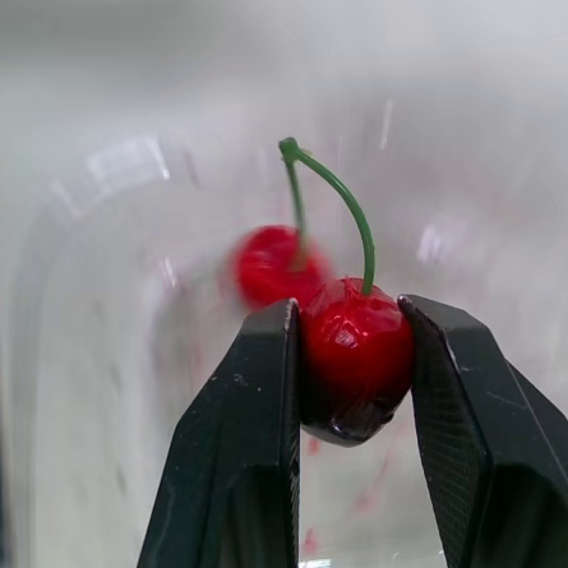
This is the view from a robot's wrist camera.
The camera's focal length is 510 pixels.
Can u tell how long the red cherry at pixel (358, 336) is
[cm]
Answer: 3.0 centimetres or so.
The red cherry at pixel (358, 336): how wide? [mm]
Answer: 18 millimetres, roughly.
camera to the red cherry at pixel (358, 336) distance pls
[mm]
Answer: Looks like 83 millimetres.
